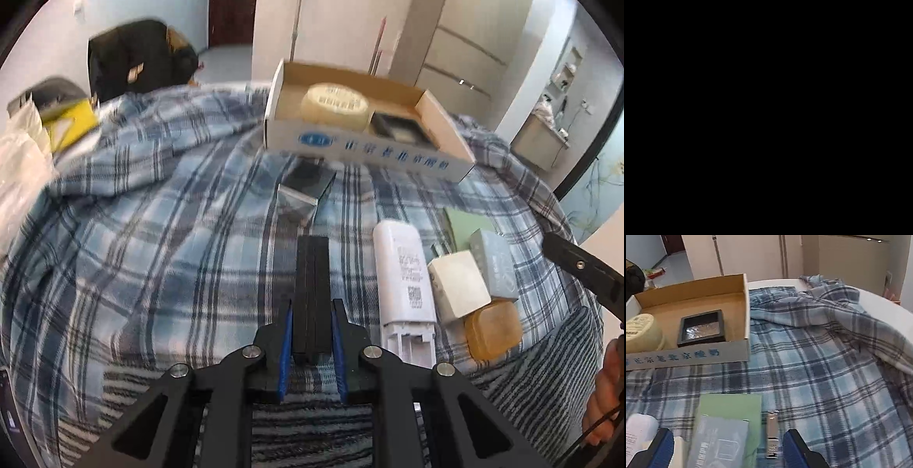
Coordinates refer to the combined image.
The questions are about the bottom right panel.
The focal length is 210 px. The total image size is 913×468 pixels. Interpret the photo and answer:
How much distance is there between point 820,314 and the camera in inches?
11.25

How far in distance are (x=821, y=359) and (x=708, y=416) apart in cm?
16.2

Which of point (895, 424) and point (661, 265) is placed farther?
point (661, 265)

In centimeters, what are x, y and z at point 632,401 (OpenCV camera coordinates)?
(-17.6, 6.2, 21.6)

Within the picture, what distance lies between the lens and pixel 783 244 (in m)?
1.30

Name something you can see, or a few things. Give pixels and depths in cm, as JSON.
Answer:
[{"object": "nail clipper", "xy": [772, 434], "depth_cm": 18.4}, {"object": "black framed tray", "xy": [702, 328], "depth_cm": 30.3}, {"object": "cardboard box", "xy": [674, 356], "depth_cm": 24.1}, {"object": "round cream tin", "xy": [639, 330], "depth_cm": 24.7}, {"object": "grey card pack", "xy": [717, 456], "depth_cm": 14.9}, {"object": "green card", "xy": [731, 406], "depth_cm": 20.4}]

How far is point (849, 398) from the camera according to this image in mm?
219

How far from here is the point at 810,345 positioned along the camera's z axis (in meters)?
0.28

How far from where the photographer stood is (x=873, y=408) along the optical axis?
20.7 cm

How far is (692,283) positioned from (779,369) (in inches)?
9.59

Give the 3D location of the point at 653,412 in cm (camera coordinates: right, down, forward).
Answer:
(-13.6, 7.1, 20.6)

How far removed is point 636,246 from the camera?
2.49 metres

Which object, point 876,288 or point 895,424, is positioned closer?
point 895,424

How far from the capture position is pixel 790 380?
9.49 inches

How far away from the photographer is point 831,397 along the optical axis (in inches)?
8.71

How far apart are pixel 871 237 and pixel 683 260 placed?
3.07 meters

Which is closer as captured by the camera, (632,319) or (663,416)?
(663,416)

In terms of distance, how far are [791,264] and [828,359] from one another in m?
1.54
